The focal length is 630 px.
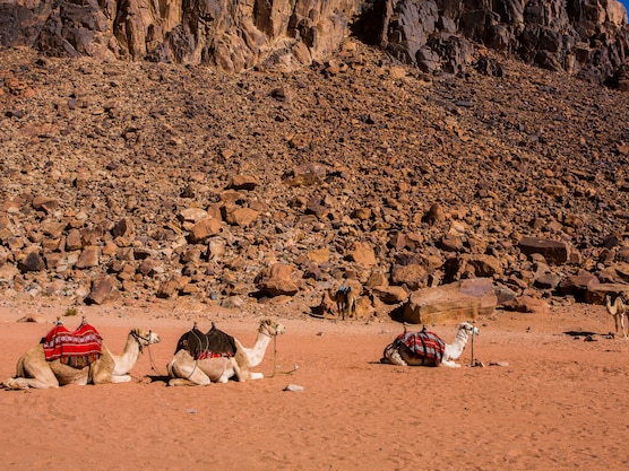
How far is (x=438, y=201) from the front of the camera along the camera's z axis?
27.9m

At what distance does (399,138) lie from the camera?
3359cm

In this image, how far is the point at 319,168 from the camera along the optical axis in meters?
29.1

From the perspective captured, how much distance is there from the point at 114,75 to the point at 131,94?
7.90 ft

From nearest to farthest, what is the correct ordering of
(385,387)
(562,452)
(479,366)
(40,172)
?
1. (562,452)
2. (385,387)
3. (479,366)
4. (40,172)

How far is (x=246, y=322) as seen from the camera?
17599 mm

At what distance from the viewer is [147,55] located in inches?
1505

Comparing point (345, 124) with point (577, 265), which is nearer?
point (577, 265)

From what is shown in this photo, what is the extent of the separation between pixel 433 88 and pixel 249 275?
23837mm

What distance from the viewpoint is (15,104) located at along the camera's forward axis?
3179cm

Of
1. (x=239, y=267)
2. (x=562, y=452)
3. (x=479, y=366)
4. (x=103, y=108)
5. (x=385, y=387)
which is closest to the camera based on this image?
(x=562, y=452)

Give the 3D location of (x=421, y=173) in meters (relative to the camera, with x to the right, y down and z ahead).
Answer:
(5.14, -2.99, 30.34)

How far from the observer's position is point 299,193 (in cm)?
2743

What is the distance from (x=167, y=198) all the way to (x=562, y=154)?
21362 mm

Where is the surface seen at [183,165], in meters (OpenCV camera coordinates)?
(-6.04, -3.24, 29.08)

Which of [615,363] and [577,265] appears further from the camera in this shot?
[577,265]

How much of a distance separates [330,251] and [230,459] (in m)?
17.6

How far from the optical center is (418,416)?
788cm

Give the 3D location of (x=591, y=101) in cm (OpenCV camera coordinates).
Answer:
(1827, -889, 4172)

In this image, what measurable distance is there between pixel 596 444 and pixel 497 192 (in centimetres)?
2374

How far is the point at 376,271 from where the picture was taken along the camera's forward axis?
72.9 ft

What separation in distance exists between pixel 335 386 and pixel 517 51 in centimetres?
4322

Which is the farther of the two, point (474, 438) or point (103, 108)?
point (103, 108)
